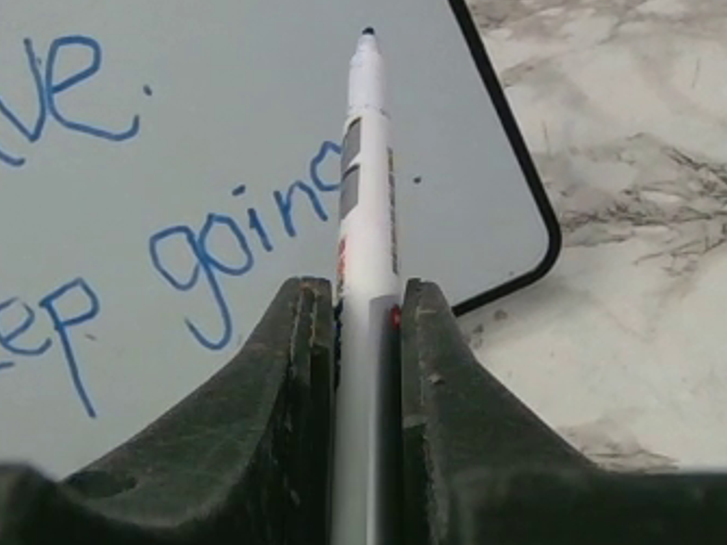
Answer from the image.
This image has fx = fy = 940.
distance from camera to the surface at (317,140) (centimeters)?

37.4 cm

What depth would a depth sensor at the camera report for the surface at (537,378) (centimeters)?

41.3 cm

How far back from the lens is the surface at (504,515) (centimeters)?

3.4 cm

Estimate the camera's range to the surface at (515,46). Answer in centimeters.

50.6 cm

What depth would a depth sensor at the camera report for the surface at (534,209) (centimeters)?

38.8 cm

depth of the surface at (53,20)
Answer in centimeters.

35.3 cm

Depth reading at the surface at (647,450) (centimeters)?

38.6 cm

